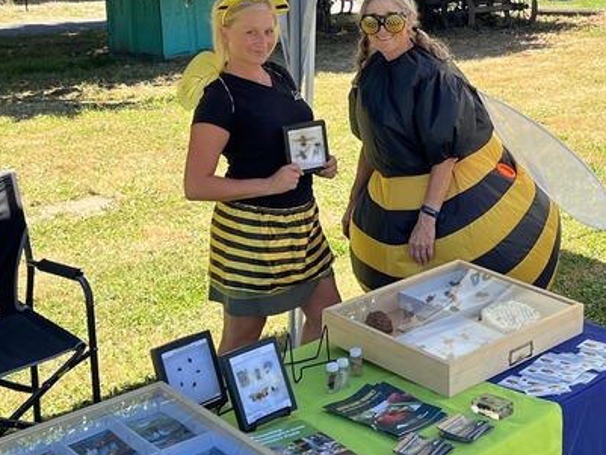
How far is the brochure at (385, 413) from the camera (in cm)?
221.5
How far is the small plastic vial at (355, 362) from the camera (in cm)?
241.0
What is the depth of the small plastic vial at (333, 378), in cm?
234.2
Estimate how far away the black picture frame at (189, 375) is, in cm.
224.8
